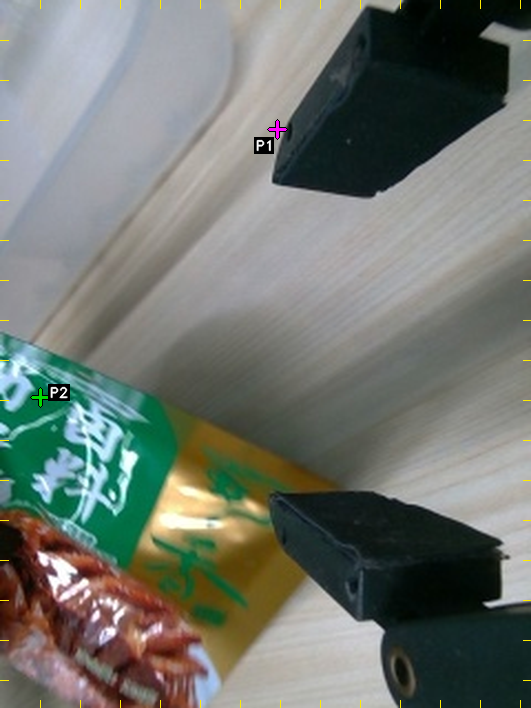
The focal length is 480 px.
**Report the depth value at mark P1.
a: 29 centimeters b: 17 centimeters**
b

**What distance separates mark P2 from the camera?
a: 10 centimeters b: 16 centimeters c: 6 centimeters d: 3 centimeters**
b

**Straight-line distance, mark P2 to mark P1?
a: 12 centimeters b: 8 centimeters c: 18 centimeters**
a

